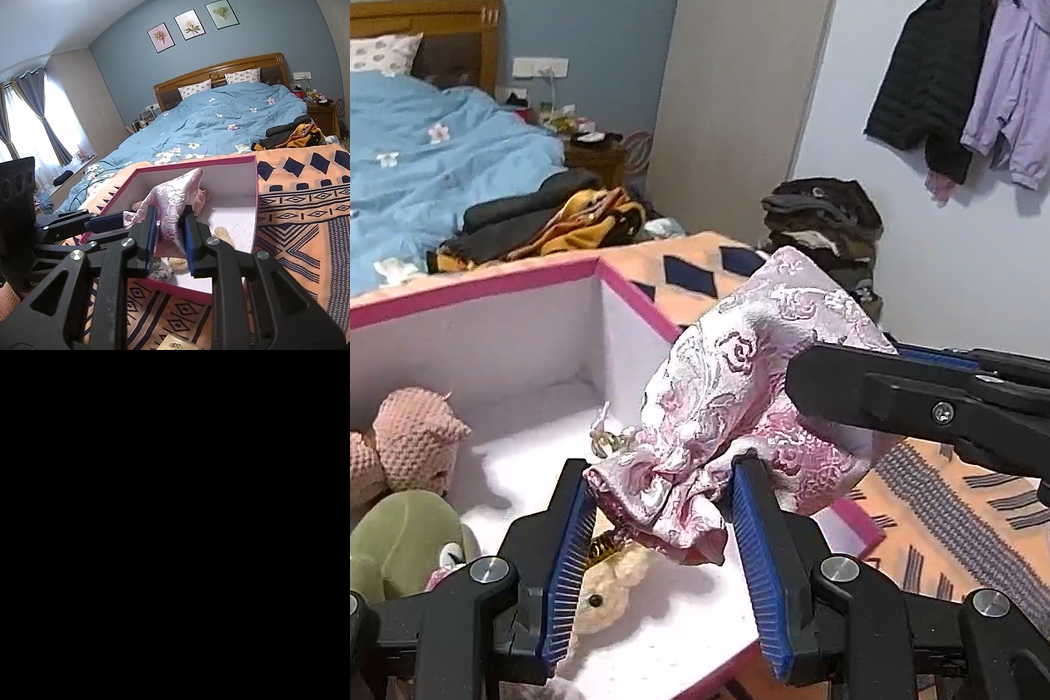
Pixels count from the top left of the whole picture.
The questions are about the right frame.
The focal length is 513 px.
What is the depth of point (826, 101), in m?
1.582
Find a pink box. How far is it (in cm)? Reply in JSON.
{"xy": [372, 332], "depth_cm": 25.4}
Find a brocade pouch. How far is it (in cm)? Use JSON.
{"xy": [746, 390], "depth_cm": 13.0}
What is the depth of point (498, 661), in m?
0.064
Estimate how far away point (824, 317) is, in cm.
13.4
